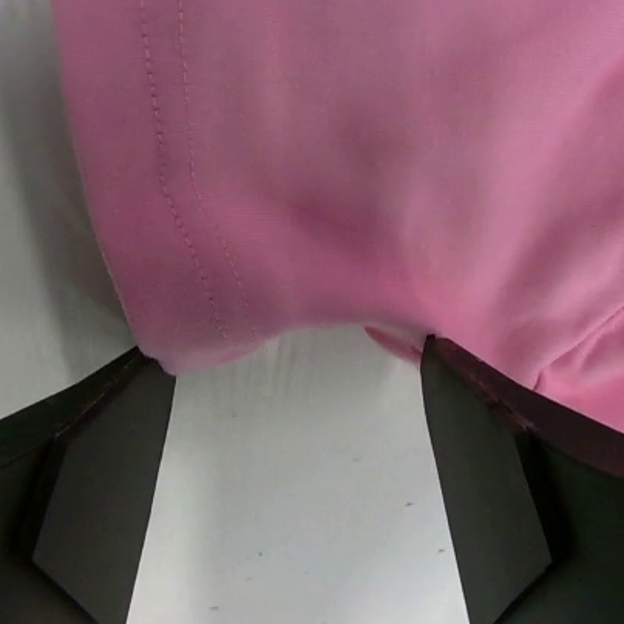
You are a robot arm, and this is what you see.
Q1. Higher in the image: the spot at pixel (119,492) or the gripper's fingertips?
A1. the gripper's fingertips

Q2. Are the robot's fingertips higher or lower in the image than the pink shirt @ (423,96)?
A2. lower

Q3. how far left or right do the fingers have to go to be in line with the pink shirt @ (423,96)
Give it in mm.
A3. right by 27 millimetres

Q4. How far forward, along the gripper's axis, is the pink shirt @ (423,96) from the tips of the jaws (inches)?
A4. 1.1 inches

